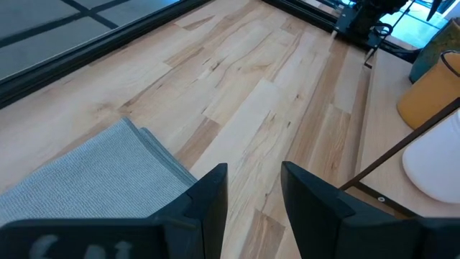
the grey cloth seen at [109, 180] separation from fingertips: 19 centimetres
